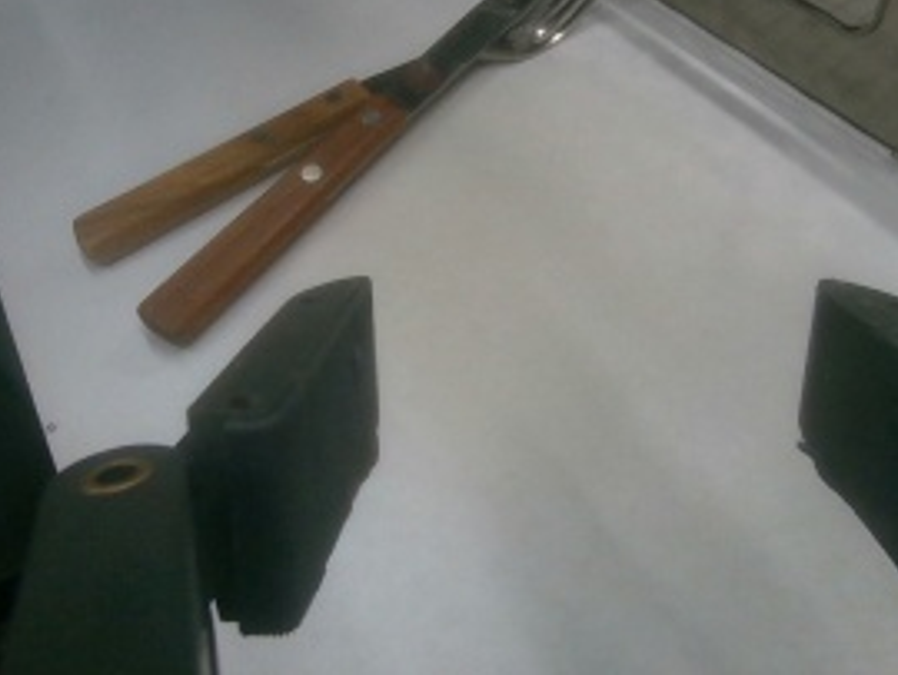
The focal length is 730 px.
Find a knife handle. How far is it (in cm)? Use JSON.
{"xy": [201, 184], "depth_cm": 21.9}
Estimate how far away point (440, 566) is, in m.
0.162
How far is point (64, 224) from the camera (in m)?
0.227
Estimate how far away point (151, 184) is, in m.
0.219
